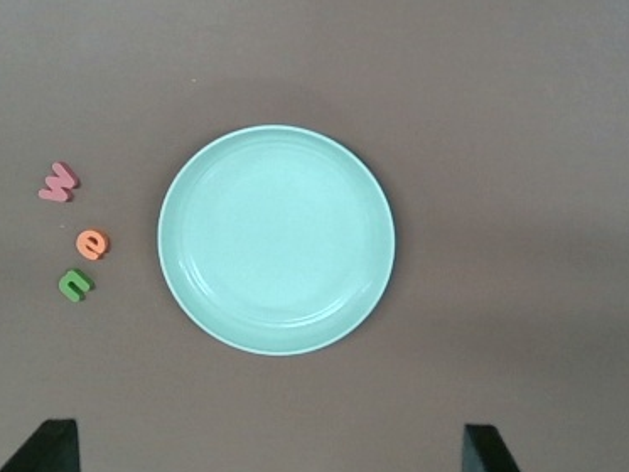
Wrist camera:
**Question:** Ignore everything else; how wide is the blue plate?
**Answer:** 19.7cm

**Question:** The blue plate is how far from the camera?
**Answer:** 56.4cm

